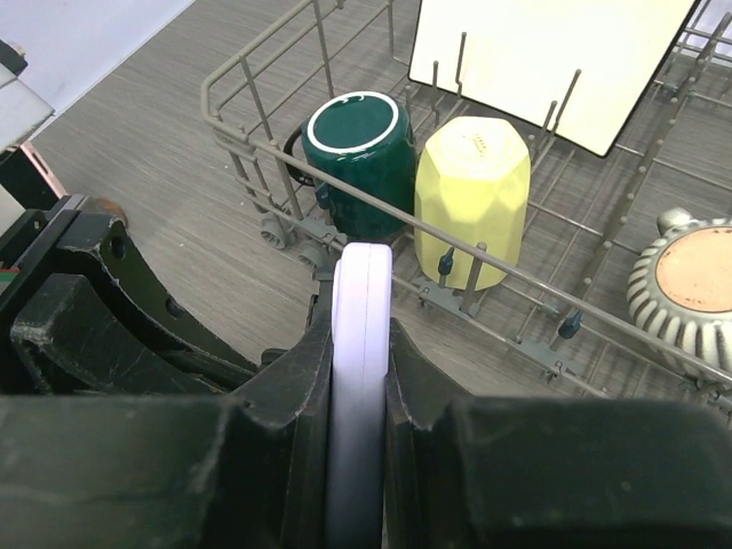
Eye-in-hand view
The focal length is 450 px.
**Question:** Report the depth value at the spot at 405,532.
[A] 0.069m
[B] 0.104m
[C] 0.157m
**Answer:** [A] 0.069m

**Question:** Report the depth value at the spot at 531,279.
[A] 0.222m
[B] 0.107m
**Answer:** [A] 0.222m

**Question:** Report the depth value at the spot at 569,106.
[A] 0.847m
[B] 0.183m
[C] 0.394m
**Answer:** [C] 0.394m

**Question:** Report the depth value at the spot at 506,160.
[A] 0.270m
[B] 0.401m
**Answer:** [A] 0.270m

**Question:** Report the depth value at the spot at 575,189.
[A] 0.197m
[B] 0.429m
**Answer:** [B] 0.429m

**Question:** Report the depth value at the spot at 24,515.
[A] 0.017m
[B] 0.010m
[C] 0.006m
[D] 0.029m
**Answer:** [D] 0.029m

